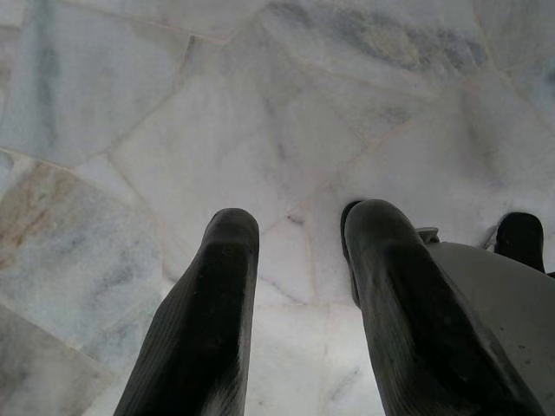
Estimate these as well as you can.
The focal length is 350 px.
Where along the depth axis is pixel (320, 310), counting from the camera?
~0.643 meters.
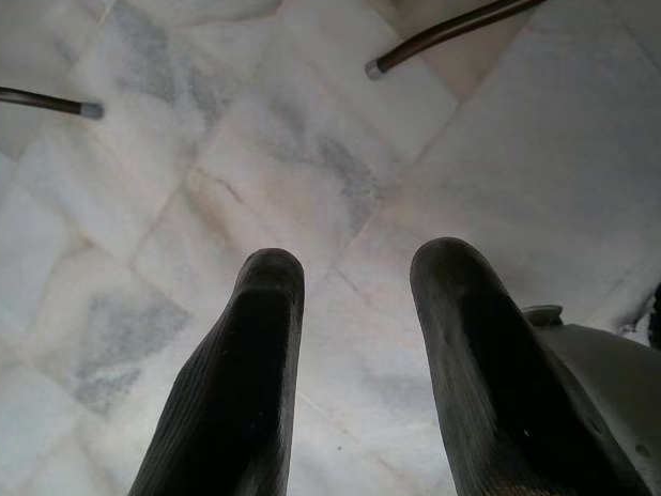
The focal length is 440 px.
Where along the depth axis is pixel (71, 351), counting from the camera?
~0.745 meters.
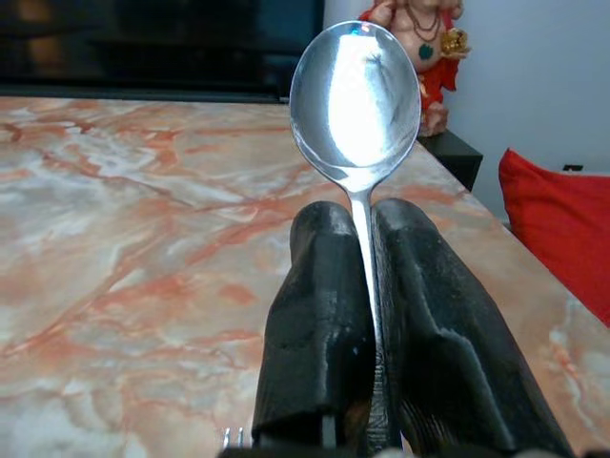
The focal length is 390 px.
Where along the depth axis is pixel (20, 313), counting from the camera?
~0.251 meters.
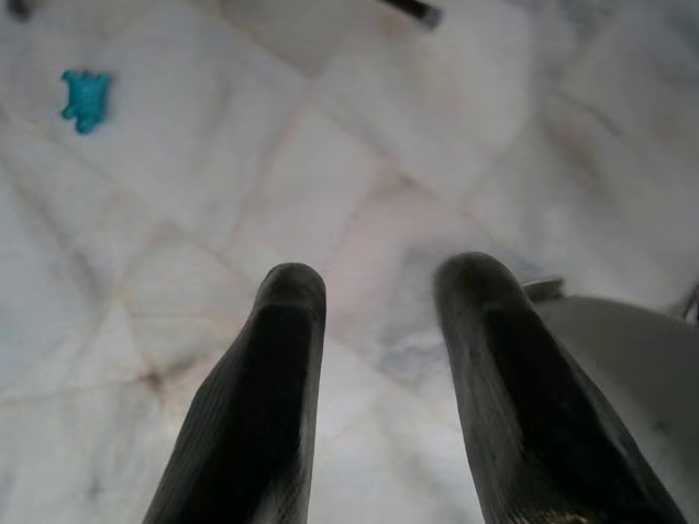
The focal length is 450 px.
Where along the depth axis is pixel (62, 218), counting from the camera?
~0.732 meters.
